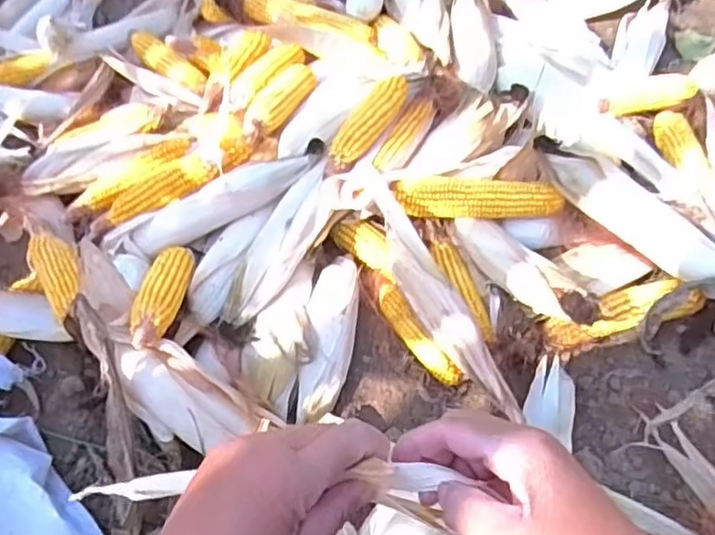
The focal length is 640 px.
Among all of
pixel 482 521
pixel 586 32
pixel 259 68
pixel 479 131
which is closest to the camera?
pixel 482 521

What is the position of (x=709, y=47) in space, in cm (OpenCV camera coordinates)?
(56.6, -35.3, 102.8)

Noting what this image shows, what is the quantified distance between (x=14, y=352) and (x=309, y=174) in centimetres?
39.7

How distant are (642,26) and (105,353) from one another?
912 mm

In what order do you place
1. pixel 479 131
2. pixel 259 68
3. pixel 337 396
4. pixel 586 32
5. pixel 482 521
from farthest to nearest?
pixel 586 32 → pixel 259 68 → pixel 479 131 → pixel 337 396 → pixel 482 521

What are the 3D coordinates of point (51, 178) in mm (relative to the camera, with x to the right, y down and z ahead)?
(-389, -113, 813)

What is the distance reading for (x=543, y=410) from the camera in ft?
2.236

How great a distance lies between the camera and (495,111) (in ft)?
2.655

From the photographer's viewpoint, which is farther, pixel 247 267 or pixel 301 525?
pixel 247 267

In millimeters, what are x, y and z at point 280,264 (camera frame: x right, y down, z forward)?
(-88, -4, 730)

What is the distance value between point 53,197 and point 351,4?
1.727 ft

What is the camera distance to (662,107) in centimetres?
91.1

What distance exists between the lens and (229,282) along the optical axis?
72.7 cm

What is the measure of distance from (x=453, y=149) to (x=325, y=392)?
0.334m

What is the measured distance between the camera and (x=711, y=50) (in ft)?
3.358

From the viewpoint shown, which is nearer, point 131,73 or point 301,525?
point 301,525

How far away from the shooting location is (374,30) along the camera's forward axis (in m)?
0.979

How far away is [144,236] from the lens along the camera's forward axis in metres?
0.760

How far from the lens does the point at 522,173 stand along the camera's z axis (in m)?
0.797

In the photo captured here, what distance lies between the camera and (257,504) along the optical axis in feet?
0.941

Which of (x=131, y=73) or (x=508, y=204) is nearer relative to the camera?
(x=508, y=204)

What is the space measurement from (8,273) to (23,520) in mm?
361

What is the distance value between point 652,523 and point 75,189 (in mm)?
760
